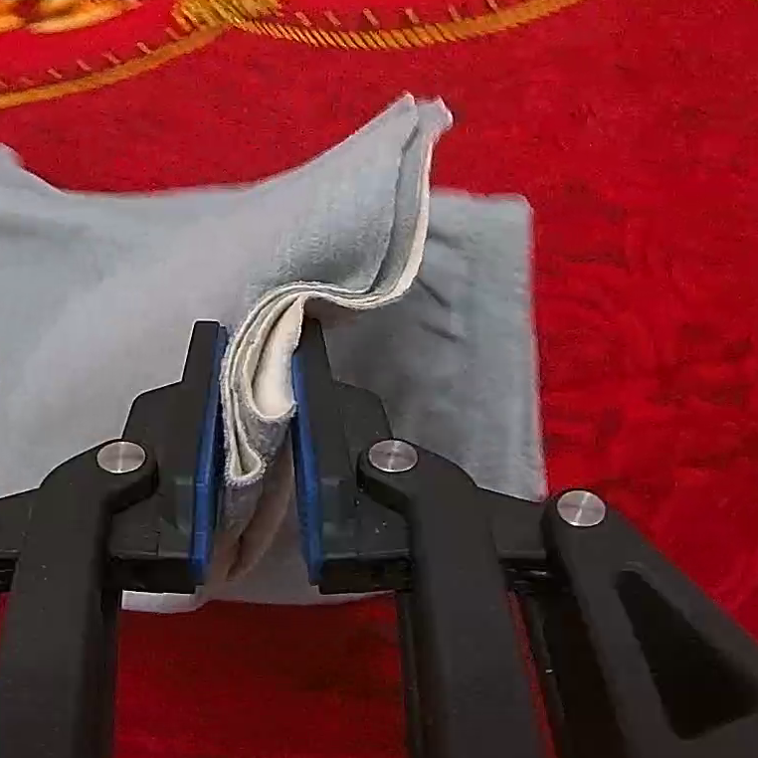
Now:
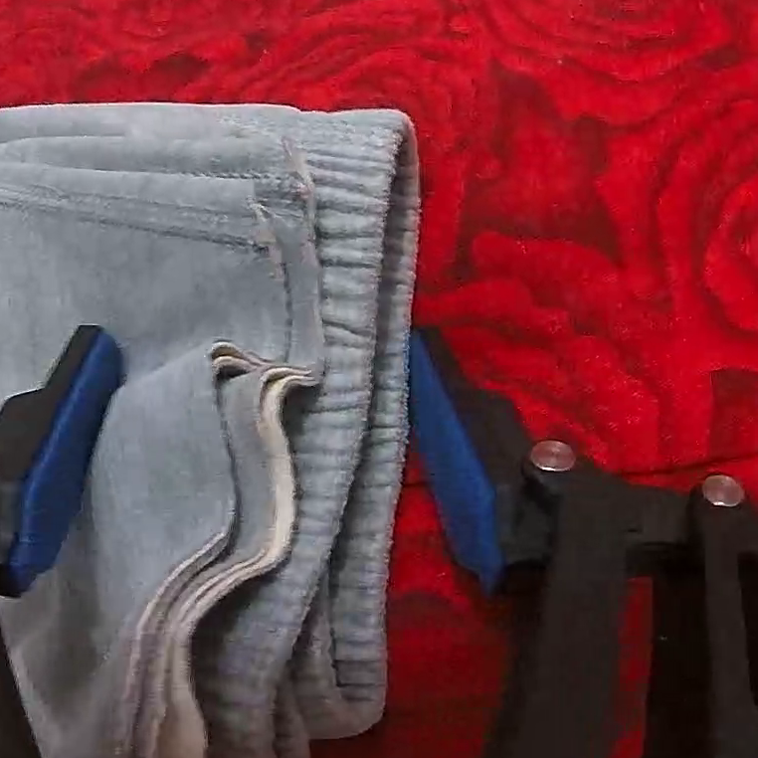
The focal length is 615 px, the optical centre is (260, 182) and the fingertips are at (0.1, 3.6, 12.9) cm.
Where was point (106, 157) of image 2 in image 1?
[376, 235]
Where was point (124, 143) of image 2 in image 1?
[387, 224]
